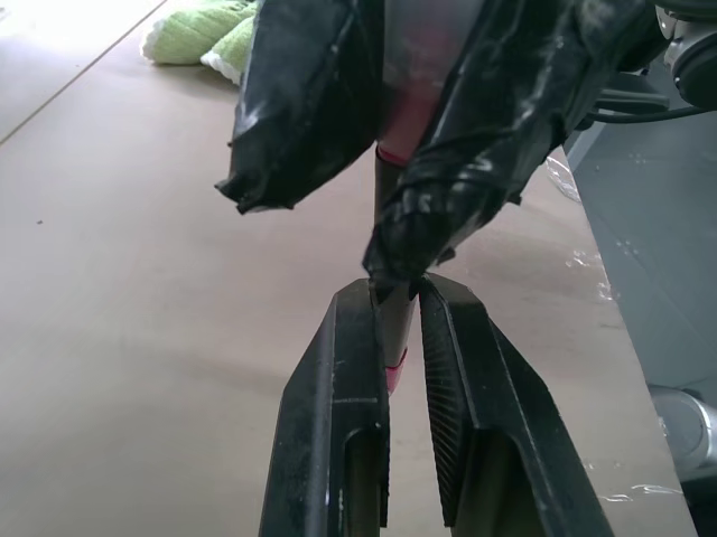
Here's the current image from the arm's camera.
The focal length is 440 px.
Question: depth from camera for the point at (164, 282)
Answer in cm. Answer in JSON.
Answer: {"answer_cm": 20.8}

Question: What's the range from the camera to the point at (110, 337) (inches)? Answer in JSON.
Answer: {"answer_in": 7.3}

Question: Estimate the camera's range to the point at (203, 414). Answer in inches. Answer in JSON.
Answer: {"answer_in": 6.7}

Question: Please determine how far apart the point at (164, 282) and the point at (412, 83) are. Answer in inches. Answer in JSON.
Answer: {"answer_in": 6.9}

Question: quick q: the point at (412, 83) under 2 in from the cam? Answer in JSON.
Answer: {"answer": false}

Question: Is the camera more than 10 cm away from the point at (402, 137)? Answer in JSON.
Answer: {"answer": false}

